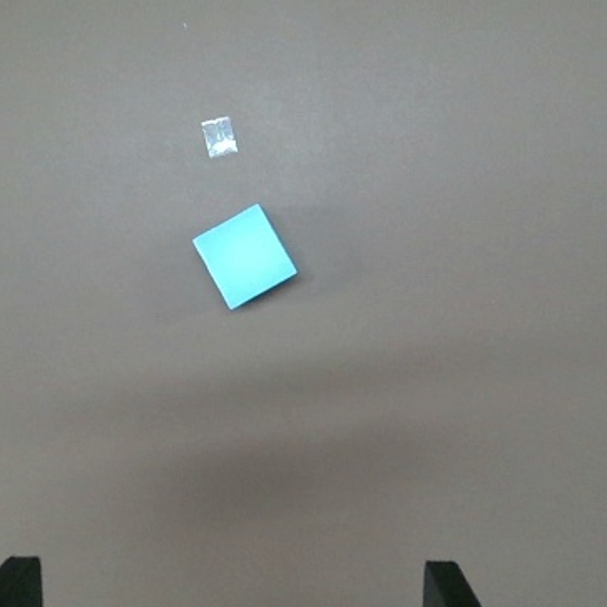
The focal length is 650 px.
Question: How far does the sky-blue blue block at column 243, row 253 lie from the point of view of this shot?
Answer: 51.9cm

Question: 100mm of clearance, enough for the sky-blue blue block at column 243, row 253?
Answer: yep

